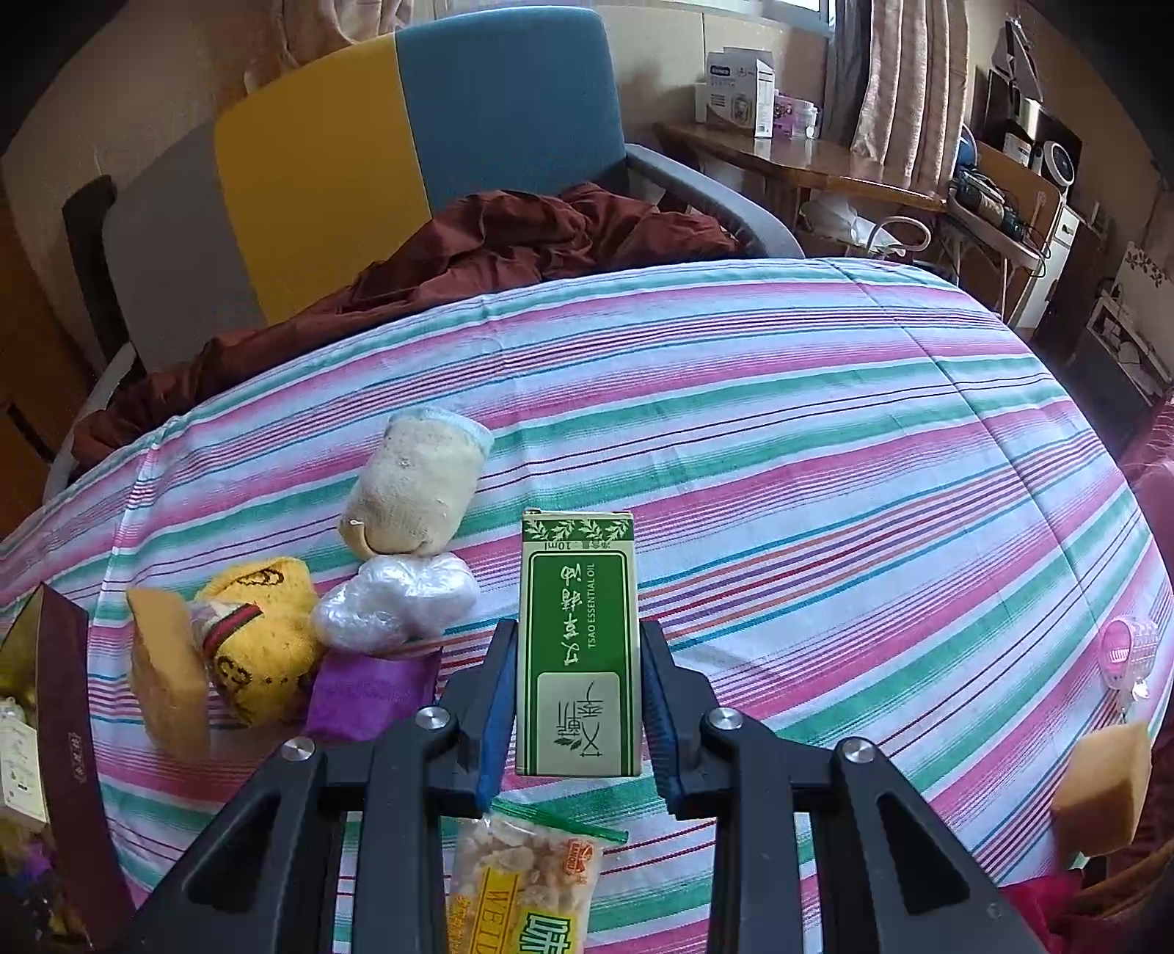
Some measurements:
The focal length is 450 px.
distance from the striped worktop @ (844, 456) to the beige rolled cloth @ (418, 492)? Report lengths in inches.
8.7 in
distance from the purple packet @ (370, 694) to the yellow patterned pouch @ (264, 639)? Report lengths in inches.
2.0 in
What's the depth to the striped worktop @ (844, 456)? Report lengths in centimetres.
22.0 cm
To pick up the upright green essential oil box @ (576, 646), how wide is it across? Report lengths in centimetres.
2.9 cm
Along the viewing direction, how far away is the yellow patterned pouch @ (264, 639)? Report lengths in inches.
5.5 in
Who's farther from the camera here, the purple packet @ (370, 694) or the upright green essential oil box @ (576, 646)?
the purple packet
